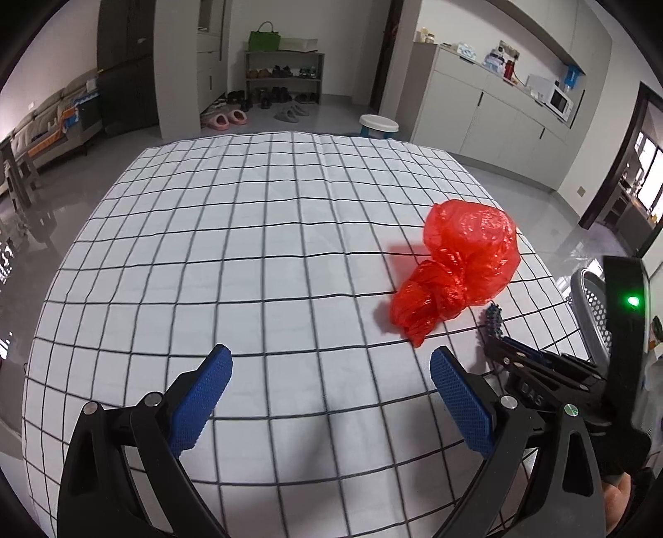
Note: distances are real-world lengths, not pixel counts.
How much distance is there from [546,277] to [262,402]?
39.2cm

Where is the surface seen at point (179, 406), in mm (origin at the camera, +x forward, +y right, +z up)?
(62, -48, -41)

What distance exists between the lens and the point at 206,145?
38.1 centimetres

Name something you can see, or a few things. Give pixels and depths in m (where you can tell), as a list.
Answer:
- toy (492,320): 0.203 m
- basket (590,298)
- cloth (232,257): 0.226 m

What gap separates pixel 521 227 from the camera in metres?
1.241

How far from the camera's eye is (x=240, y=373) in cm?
16.2

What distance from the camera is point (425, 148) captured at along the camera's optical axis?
0.488 m

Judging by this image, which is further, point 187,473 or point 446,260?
point 446,260

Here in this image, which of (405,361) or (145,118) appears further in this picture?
(145,118)

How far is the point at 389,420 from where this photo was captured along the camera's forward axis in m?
0.153

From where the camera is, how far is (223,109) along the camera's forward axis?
1729 millimetres

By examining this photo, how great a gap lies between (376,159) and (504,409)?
1.387 ft

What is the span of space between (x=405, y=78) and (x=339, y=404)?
196.2 centimetres

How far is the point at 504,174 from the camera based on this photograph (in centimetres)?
171.9

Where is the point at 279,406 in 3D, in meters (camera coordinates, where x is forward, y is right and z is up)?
(0.151, -0.035, -0.086)

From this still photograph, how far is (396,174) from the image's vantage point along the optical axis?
373 millimetres

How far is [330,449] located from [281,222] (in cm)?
21.9

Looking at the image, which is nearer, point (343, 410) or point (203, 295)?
point (343, 410)
